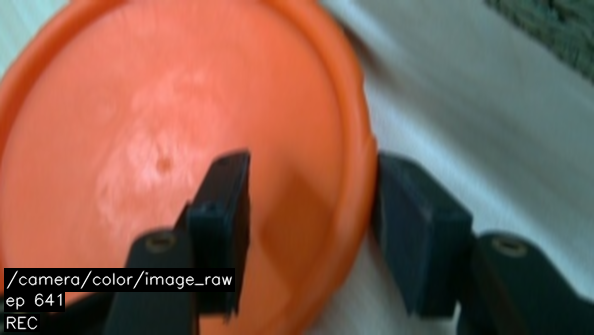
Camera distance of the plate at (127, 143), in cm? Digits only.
13.2
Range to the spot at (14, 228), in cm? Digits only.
13.2
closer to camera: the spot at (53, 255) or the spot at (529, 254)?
spot at (529, 254)
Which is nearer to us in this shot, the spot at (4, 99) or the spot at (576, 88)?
spot at (576, 88)
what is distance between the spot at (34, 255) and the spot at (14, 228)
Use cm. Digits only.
1.4
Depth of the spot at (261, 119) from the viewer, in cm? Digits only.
12.2
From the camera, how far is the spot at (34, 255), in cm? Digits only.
12.9
